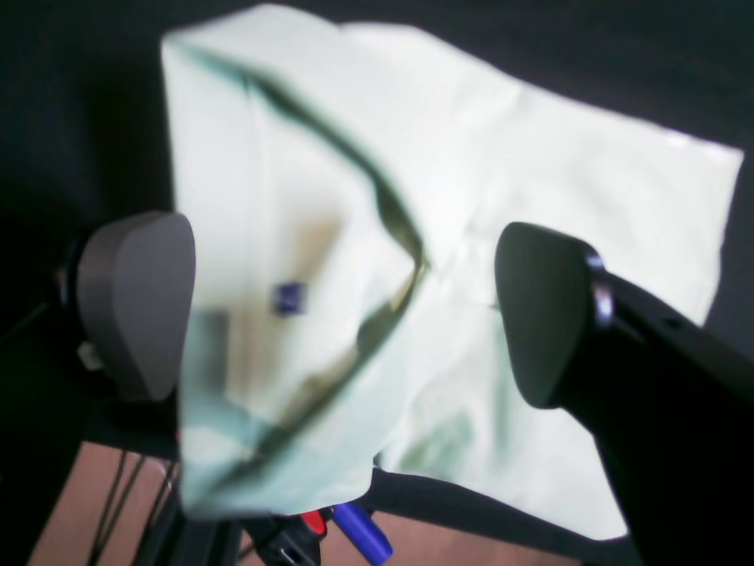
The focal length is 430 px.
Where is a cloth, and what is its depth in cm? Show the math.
Pixel: (365, 150)
Endpoints: (430, 475), (454, 48)
Apparent size = √((454 − 430)² + (475 − 48)²) = 428 px
Physical size ≈ 21.7 cm
Depth = focal length × physical size / apparent size = 430 × 21.7 / 428 = 21.8 cm
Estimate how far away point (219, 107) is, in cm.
19.4
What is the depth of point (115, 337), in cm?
6.8
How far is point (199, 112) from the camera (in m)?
0.19
